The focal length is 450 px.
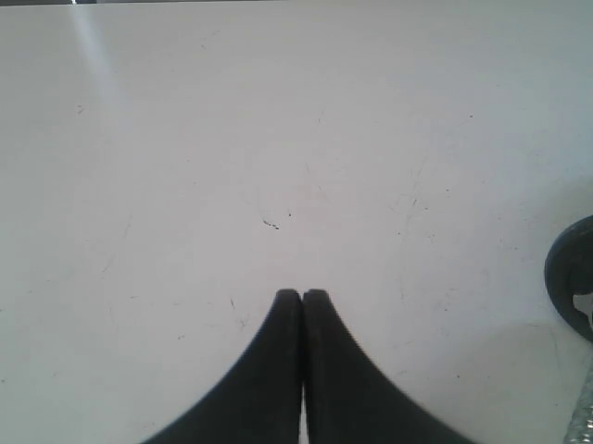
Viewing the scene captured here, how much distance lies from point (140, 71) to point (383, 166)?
0.30 m

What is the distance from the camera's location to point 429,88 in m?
0.45

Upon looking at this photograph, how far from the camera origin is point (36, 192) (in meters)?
0.35

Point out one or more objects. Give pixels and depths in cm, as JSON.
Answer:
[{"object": "dark disc", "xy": [561, 273], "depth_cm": 23.0}, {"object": "tabletop", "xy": [185, 140], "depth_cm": 39.7}, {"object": "faintly scuffed white table", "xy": [279, 140], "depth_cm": 39.1}]

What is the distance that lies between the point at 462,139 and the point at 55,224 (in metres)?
0.32

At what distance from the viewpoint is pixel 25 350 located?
0.26 metres

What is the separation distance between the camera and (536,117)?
404 mm

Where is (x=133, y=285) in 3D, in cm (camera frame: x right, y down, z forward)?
(-10.0, 5.2, 28.5)

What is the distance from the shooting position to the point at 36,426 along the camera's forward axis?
22.6cm

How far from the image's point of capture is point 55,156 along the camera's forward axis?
38.6cm

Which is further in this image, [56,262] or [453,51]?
[453,51]

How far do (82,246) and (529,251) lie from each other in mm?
293

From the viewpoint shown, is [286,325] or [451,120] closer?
[286,325]

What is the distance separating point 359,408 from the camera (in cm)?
6.7

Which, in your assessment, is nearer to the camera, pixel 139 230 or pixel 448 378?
pixel 448 378

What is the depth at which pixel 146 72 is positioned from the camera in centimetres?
49.6

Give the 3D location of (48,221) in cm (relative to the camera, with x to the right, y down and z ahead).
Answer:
(-17.7, 1.4, 33.0)

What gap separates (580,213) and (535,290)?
84 mm
